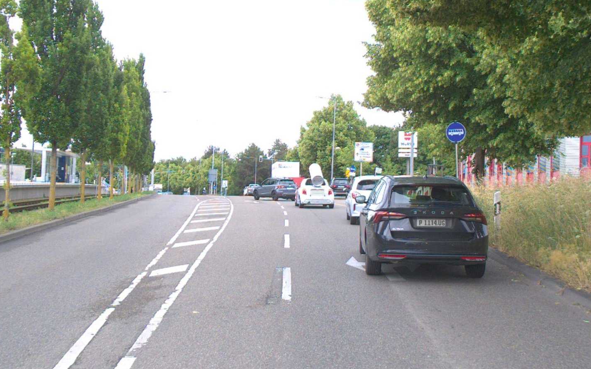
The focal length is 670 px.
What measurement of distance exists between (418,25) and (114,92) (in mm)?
21763

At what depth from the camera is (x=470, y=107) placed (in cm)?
2247

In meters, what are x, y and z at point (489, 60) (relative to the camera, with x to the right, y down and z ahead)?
(5.72, -3.51, 19.90)

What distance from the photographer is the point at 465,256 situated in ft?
29.3

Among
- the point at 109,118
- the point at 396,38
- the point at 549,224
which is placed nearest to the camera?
the point at 549,224

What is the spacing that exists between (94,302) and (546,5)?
6.90m

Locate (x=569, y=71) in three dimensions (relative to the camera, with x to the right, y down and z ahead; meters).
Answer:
(4.14, -1.63, 10.20)

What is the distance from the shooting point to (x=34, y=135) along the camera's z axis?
24.1m

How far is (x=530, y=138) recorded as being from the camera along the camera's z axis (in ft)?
66.6

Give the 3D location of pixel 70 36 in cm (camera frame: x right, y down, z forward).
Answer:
(-802, -501, 2362)

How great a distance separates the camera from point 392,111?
26.5 meters

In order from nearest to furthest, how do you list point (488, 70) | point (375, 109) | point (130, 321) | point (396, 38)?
1. point (130, 321)
2. point (488, 70)
3. point (396, 38)
4. point (375, 109)

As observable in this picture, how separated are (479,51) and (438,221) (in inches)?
526

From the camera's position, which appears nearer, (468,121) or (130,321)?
(130,321)

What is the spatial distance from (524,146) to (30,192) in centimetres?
3339

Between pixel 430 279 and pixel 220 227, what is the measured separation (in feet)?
32.9

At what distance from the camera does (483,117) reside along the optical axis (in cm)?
2037

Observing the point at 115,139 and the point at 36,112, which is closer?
the point at 36,112

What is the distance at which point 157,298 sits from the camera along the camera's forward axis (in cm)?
815

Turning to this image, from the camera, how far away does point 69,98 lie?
24.3 meters

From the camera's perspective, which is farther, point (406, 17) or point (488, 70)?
point (488, 70)

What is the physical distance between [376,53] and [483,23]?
12865 mm

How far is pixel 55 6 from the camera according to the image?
78.7 ft
